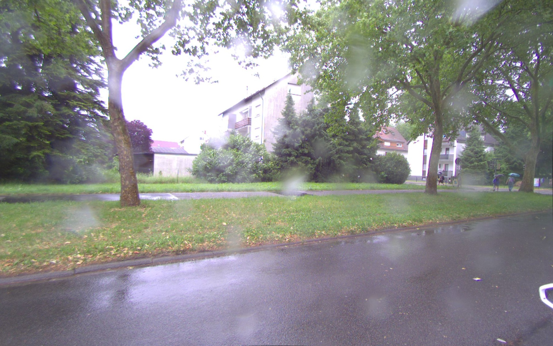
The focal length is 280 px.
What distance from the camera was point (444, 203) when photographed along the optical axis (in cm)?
1183

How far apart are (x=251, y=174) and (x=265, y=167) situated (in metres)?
4.08

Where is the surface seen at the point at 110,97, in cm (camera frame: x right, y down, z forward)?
(-447, -199, 756)

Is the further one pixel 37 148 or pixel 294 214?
pixel 37 148

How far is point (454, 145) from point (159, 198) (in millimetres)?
52673

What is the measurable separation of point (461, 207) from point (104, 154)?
23295 millimetres

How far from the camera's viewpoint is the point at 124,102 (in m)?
7.78

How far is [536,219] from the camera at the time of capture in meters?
9.85

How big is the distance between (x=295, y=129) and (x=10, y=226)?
1002 inches

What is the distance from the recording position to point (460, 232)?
728 cm

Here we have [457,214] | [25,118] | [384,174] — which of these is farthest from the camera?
[384,174]

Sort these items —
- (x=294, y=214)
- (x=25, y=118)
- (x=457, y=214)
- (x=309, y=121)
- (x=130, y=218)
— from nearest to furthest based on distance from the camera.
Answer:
(x=130, y=218) → (x=294, y=214) → (x=457, y=214) → (x=25, y=118) → (x=309, y=121)

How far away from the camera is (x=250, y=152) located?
2631 cm

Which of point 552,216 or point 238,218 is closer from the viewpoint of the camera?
point 238,218

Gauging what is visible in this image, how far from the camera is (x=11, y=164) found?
19255 mm

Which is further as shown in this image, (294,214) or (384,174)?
(384,174)

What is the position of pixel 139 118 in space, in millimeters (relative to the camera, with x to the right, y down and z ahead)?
(-25333, -9870, 51598)

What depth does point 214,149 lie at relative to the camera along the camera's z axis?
24.5m

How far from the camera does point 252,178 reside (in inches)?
1043

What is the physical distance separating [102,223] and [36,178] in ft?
57.1

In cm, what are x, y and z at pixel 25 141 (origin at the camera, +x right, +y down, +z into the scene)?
(-1475, -189, 1655)

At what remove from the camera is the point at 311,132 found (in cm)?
3167

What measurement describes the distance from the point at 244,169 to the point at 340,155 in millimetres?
12658
